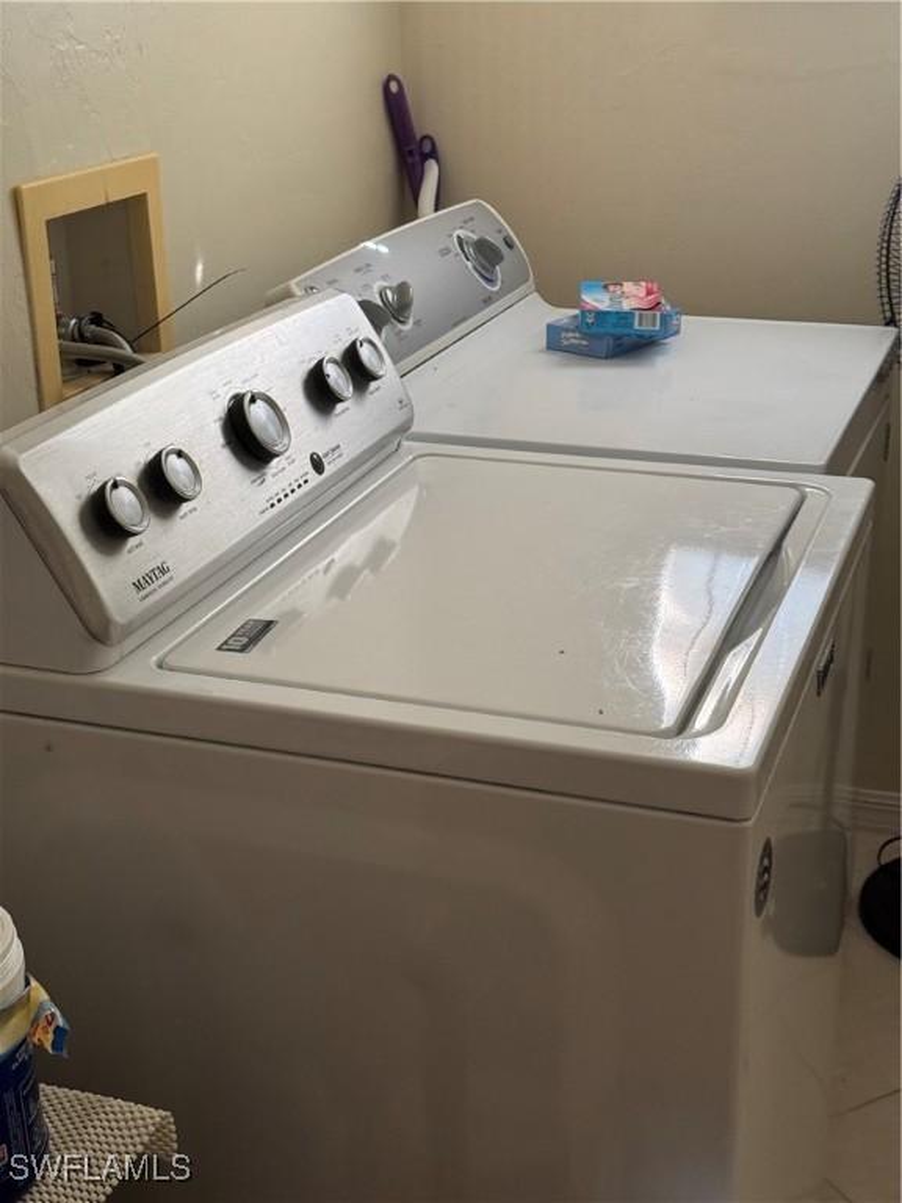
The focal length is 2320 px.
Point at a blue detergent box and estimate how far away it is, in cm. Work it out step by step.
Location: (598, 340)
Opposite edges: (545, 337), (677, 332)
Size in the image = √((677 − 545)² + (337 − 332)²) = 132 px
True size ≈ 15.1 cm
Distance from the camera = focal length × true size ÷ size in the image = 2320 × 15.1 ÷ 132 = 265.4 cm
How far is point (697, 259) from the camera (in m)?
3.013
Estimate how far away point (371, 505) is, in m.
2.232
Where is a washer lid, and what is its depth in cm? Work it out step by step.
Location: (508, 594)
Opposite edges: (165, 660), (775, 547)
Size in the image = √((775 − 165)² + (660 − 547)²) = 620 px
True size ≈ 54.9 cm
Distance from the camera = focal length × true size ÷ size in the image = 2320 × 54.9 ÷ 620 = 205.4 cm
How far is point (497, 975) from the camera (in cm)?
191.8
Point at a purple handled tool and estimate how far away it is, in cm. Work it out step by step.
Location: (404, 132)
Opposite edges: (390, 75), (415, 202)
Size in the image = √((415 − 390)² + (202 − 75)²) = 129 px
True size ≈ 16.8 cm
Distance from the camera = focal length × true size ÷ size in the image = 2320 × 16.8 ÷ 129 = 302.1 cm
